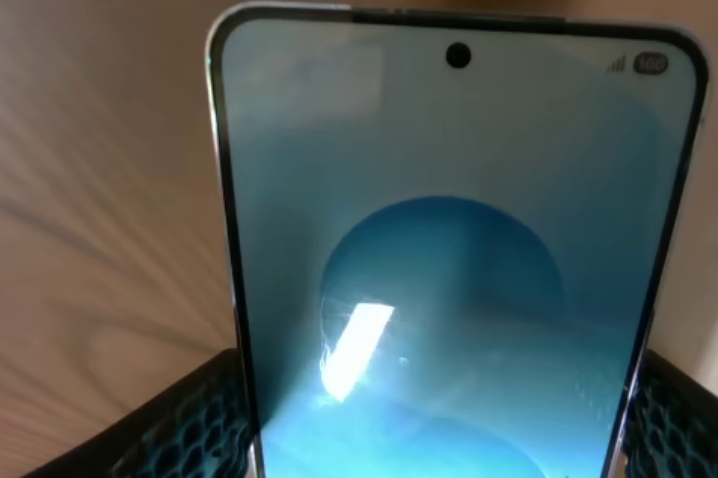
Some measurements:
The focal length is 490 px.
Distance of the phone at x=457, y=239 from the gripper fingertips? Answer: ~0.03 m
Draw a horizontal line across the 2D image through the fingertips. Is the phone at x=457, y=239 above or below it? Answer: above
